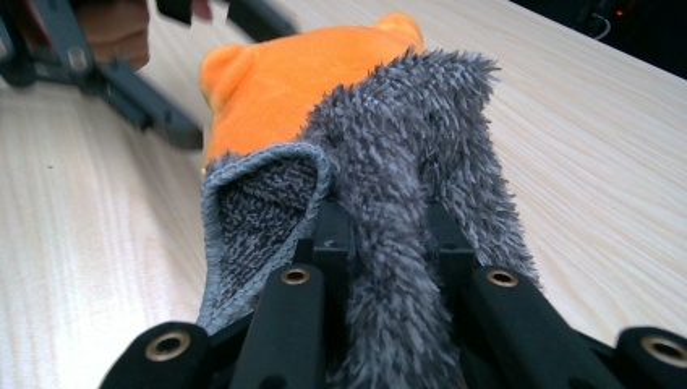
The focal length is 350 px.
quick q: the spot at pixel [451, 255] farther from cam than the spot at pixel [587, 247]?

No.

quick q: the spot at pixel [59, 169] farther from cam than the spot at pixel [452, 281]?

Yes.

quick q: the spot at pixel [157, 216] farther from cam than the spot at pixel [128, 287]?

Yes.

9 inches — is the spot at pixel [67, 70] closer than that to the camera?

Yes.

How far do you reckon the spot at pixel [452, 281] is from the spot at pixel [128, 287]?

Looks like 6 inches.

How far apart, point to point, are the spot at pixel [587, 247] and the spot at pixel [67, 70]?

11 inches or so.

